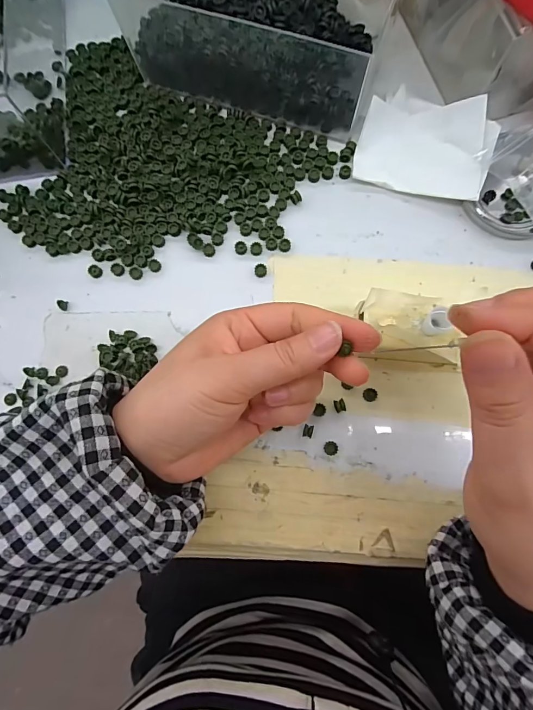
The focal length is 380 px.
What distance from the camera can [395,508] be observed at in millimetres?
237

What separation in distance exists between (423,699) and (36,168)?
498 millimetres

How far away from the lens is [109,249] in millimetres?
274

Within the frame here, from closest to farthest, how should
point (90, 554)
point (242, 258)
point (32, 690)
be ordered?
point (90, 554) → point (242, 258) → point (32, 690)

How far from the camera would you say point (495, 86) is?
0.253 meters

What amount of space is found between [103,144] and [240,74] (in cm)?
11.3

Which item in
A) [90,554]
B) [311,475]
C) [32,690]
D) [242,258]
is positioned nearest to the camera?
[90,554]

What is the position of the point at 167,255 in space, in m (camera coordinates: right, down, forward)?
(-0.072, -0.073, 0.276)

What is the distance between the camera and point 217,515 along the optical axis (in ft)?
0.785

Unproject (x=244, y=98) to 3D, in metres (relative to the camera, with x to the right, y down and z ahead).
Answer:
(-0.016, -0.191, 0.283)

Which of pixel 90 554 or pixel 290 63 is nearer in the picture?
pixel 90 554

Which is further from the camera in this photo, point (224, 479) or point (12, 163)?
point (12, 163)

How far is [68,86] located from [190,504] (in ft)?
1.094

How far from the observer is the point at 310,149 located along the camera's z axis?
28.4 cm

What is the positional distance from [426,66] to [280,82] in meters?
0.127

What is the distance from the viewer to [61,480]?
17.5 cm

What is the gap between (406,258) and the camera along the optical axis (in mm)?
268

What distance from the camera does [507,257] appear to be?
0.869ft

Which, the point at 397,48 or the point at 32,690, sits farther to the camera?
the point at 32,690

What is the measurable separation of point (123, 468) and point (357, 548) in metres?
0.156

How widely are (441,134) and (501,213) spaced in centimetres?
7.1

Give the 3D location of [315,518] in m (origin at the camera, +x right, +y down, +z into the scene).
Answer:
(0.031, 0.103, 0.239)

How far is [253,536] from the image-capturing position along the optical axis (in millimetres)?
238
